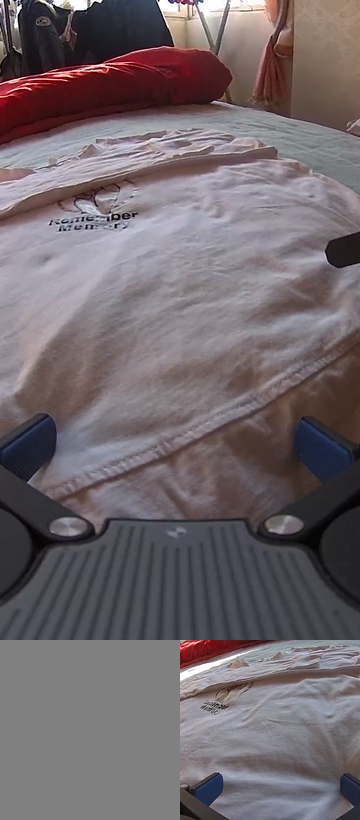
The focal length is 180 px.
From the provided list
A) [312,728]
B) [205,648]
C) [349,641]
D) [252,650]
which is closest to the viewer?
[312,728]

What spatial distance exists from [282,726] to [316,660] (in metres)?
0.183

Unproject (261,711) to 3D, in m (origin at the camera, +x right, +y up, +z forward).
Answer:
(-0.012, 0.024, 0.240)

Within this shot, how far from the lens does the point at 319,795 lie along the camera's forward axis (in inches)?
5.20

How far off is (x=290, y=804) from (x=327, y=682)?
7.44 inches

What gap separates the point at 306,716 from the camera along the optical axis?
0.205 meters

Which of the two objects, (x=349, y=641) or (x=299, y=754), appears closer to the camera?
(x=299, y=754)

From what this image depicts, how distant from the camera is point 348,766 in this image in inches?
5.71

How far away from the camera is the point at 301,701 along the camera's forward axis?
23.3cm

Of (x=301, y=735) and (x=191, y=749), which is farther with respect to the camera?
(x=191, y=749)

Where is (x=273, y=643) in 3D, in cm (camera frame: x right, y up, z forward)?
(1.1, 36.1, 69.6)

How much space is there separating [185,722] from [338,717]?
243 mm

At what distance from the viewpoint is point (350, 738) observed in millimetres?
165

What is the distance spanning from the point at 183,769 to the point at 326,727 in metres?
0.166

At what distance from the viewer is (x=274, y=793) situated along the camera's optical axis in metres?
0.143

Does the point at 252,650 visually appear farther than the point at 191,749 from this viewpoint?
Yes

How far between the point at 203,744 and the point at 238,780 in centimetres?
8.2

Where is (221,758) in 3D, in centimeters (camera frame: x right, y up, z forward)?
(-5.2, -3.0, 18.9)

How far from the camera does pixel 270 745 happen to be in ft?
0.604

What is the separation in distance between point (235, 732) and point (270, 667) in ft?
0.700

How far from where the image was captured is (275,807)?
0.436 ft

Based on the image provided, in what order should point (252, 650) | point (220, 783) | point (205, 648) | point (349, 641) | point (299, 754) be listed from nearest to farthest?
point (220, 783) < point (299, 754) < point (349, 641) < point (252, 650) < point (205, 648)

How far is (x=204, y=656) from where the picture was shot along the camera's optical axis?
896 mm
